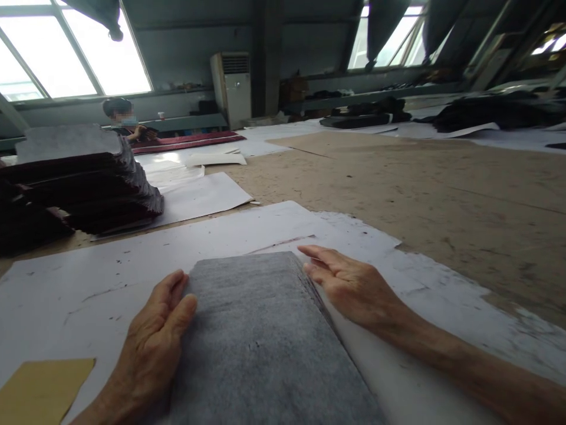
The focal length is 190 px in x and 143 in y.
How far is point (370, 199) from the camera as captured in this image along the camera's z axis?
1.600 feet

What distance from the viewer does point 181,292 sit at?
8.40 inches

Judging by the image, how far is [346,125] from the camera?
1.256 m

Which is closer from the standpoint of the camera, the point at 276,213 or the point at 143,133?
the point at 276,213

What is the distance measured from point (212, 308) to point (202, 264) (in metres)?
0.092

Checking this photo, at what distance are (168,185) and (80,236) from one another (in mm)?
313

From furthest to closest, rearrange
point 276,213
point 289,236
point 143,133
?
point 143,133, point 276,213, point 289,236

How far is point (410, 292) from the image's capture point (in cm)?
27.5

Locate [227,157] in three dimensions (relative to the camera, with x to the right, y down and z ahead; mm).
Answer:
(-232, -311, 764)

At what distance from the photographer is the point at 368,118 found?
1299 mm

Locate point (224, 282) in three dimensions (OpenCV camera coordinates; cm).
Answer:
(-7.9, 12.7, 24.7)

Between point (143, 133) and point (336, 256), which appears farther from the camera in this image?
point (143, 133)

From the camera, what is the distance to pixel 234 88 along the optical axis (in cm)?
335.7

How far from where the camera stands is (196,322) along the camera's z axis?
7.48 inches

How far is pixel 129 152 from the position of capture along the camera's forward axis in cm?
28.7

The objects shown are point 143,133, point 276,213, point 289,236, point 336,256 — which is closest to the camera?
point 336,256

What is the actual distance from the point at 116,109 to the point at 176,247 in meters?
1.516

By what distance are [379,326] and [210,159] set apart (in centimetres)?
78.1

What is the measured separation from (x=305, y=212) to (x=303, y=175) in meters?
0.249

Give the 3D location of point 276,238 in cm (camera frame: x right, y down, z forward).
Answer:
(-1.5, 6.1, 34.9)

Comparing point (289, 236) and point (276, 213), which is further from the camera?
point (276, 213)

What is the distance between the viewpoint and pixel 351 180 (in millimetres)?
585

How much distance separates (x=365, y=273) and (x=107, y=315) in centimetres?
30.9
